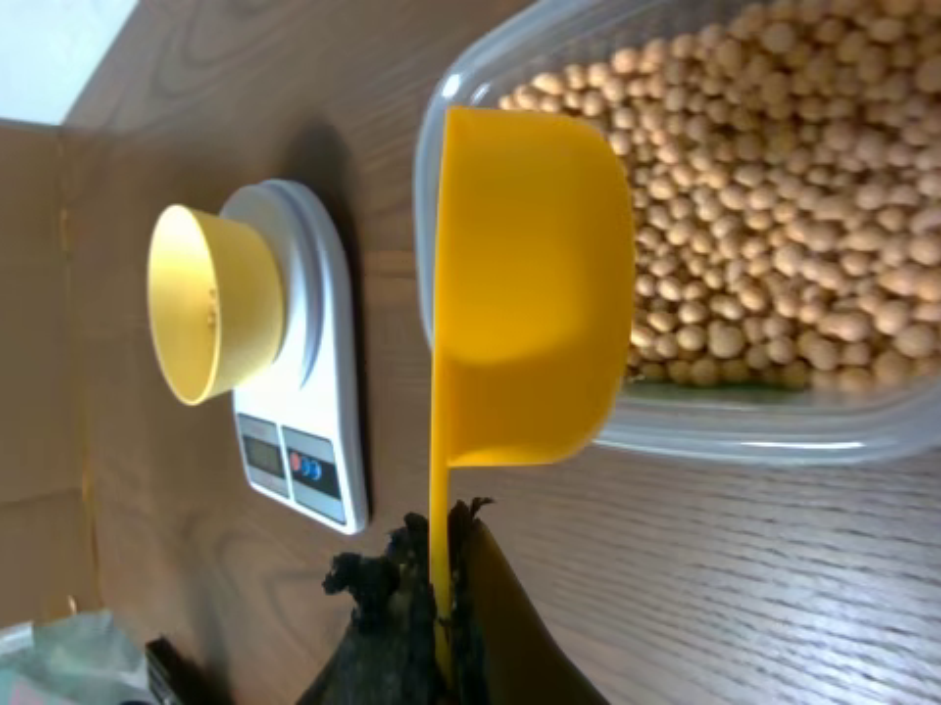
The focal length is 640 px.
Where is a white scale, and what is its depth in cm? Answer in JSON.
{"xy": [295, 402], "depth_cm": 40.6}
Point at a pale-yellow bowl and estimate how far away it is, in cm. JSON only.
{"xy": [216, 284], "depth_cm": 33.5}
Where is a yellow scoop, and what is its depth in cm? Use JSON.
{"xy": [534, 234], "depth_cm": 9.7}
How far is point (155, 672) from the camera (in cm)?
74.2
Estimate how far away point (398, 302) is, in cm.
34.9
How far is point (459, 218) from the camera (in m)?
0.095
